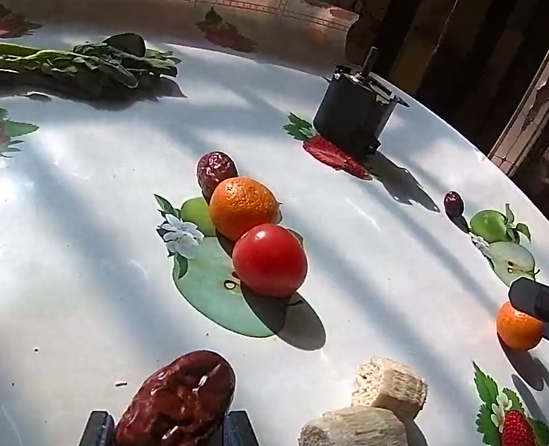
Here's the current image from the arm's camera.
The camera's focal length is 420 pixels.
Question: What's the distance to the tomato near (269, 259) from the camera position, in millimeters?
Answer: 167 millimeters

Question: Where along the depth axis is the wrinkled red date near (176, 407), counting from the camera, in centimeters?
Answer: 9.9 centimeters

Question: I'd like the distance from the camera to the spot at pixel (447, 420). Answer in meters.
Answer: 0.169 meters

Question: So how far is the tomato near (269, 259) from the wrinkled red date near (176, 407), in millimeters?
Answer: 79 millimeters

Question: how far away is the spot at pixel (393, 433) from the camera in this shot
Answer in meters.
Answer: 0.116 meters

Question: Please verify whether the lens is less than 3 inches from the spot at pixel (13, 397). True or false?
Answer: false

